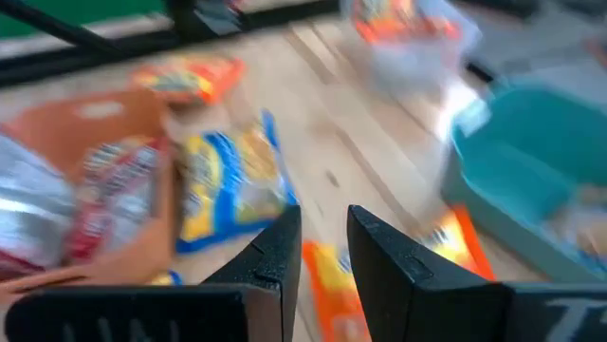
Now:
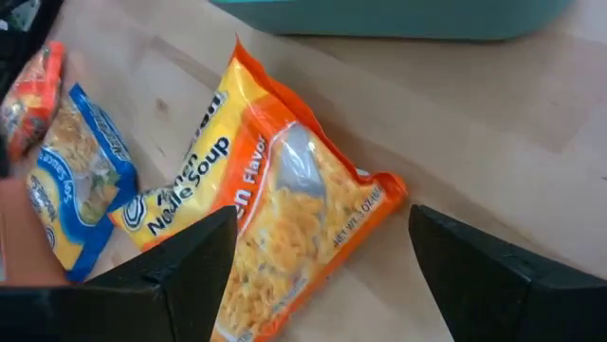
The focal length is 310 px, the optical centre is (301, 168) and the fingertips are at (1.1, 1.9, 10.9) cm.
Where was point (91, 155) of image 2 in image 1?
[272, 176]
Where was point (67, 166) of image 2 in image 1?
[241, 166]
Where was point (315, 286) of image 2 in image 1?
out of view
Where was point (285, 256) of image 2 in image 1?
out of view
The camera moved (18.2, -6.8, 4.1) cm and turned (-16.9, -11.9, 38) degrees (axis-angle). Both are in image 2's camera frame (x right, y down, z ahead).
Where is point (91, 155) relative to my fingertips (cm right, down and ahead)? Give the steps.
In image 1: (272, 176)
Lens distortion: small
With the camera's turn undone = (272, 176) rotated by (16.9, 11.9, -38) degrees = (314, 85)
Parallax in x = 314 - 91 = 223 px
Pixels from centre = 314 - 301 = 13 px
Depth = (focal length × move right - pixels from centre × move ahead) / parallax = (310 × 18.2 - 13 × 4.1) / 223 = (5642 - 53.3) / 223 = 5588.7 / 223 = 25.1 cm
Right of the camera ≈ -17.2 cm
Down from the camera ≈ -1.0 cm
From the fingertips = (right, down, depth) - fingertips = (-17.2, -1.0, 25.1) - (1.1, 1.9, 10.9) = (-18.3, -2.9, 14.2) cm
Would closing now pinch that exact spot? no
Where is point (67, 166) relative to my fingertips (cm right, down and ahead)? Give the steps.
In image 1: (241, 166)
Lens distortion: small
With the camera's turn undone = (241, 166) rotated by (16.9, 11.9, -38) degrees = (283, 97)
Parallax in x = 283 - 67 = 216 px
Pixels from centre = 283 - 301 = -18 px
Depth = (focal length × move right - pixels from centre × move ahead) / parallax = (310 × 18.2 - (-18) × 4.1) / 216 = (5642 - (-73.8)) / 216 = 5715.8 / 216 = 26.5 cm
Right of the camera ≈ -20.3 cm
Down from the camera ≈ -0.1 cm
From the fingertips = (right, down, depth) - fingertips = (-20.3, -0.1, 26.5) - (1.1, 1.9, 10.9) = (-21.4, -2.0, 15.6) cm
Would closing now pinch that exact spot? no
